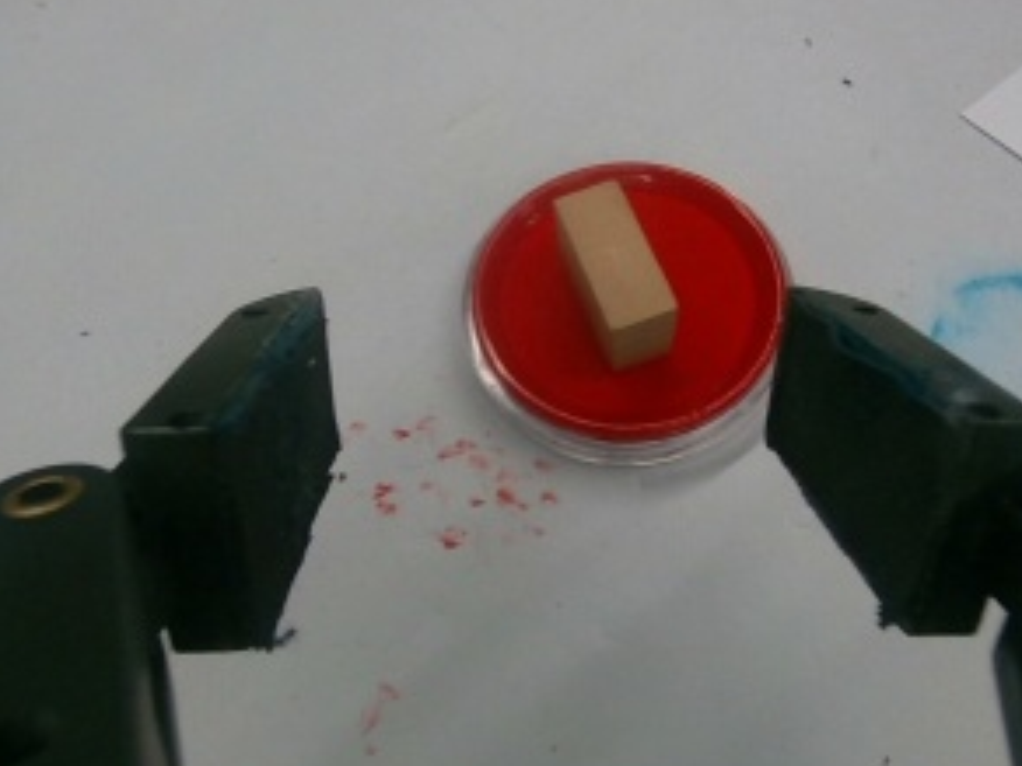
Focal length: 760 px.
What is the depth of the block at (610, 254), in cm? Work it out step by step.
True size ≈ 4.0 cm
Endpoints: (585, 190), (653, 359)
Apparent size = √((653 − 585)² + (359 − 190)²) = 182 px
Depth = focal length × true size / apparent size = 760 × 4.0 / 182 = 16.7 cm
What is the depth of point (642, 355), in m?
0.169
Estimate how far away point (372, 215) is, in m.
0.219
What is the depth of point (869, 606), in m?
0.165
